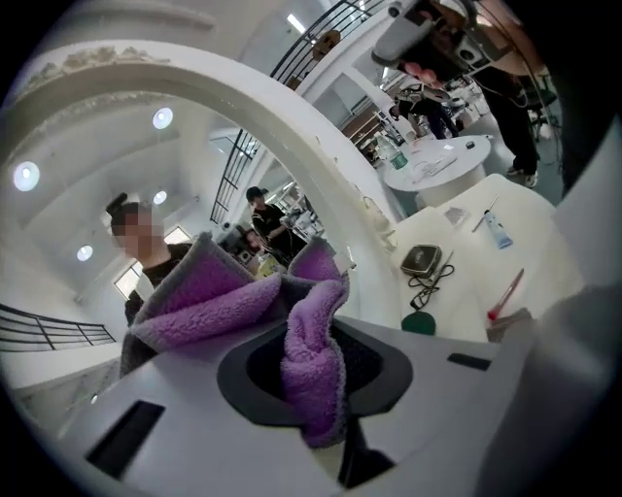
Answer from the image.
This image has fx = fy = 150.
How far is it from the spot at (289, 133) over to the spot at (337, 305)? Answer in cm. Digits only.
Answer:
27.7
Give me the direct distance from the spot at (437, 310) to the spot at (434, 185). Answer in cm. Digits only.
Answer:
61.5
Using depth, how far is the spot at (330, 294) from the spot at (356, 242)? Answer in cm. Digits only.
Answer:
16.0
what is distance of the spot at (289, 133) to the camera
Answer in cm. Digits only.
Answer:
22.0
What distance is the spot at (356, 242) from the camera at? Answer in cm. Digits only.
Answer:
23.4
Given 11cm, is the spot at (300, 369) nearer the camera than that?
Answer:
Yes.
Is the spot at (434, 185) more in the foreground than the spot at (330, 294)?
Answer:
No.
